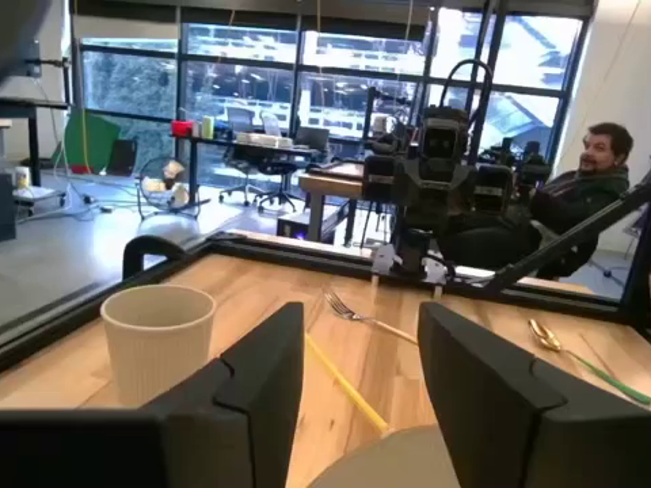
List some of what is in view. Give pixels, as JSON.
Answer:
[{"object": "person", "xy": [586, 171]}]

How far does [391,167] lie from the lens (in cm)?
56.3

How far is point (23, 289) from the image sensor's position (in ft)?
8.341

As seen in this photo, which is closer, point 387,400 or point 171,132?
point 387,400

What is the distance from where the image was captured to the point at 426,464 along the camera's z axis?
0.349 meters

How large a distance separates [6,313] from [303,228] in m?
1.647

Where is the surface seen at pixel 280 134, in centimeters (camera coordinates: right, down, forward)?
(-46.2, -111.0, 447.9)

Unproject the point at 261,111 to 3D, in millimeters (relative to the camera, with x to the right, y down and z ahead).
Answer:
(-656, -1347, 4483)

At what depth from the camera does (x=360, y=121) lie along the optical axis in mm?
4341

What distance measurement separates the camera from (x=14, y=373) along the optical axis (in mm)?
396

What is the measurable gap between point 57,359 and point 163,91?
472.6cm

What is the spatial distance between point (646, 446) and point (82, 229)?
4.282m

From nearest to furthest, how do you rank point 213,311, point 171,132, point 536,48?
point 213,311
point 536,48
point 171,132

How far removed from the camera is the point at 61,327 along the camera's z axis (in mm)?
465

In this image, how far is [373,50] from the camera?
421.6cm

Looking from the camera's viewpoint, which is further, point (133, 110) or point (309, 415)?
point (133, 110)

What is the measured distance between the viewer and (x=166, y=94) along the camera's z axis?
180.74 inches

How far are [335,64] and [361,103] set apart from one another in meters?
0.455
